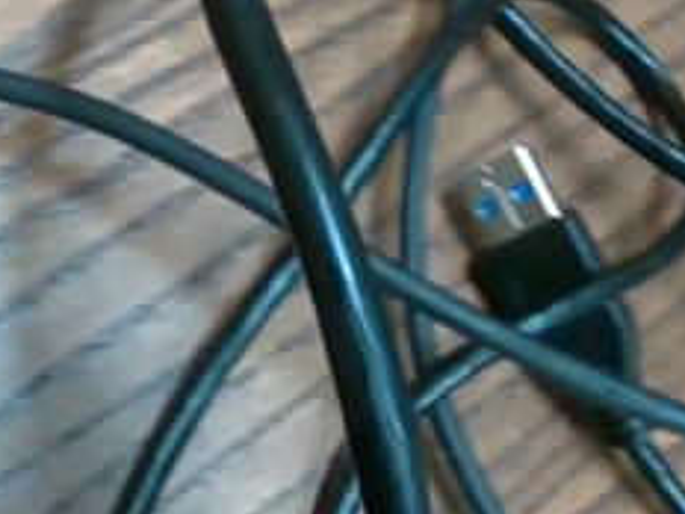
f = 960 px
Okay, the point at [671, 217] versus the point at [397, 122]: which one's closer to the camera? Format: JSON
Answer: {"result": "point at [397, 122]"}
is the camera less than 4cm away from the point at [249, 22]
Format: JSON
Answer: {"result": false}
distance from camera to the point at [240, 299] in centimetres? Format: JSON
Answer: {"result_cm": 13.7}
How far off is the point at [172, 503] from whoever took this picture in centimetres? Format: JSON
Answer: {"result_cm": 12.5}
How far is the point at [473, 415] from where the picture was taken in centimetres? Format: JSON
Answer: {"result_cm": 14.8}
Determine the distance from the point at [249, 22] to the point at [7, 19]. I need it in centimetres. Format: JSON
Answer: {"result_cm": 6.7}
Estimate the true distance between the point at [240, 299] and the point at [397, 122]. I need it in centimetres. Format: JSON
Answer: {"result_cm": 3.9}
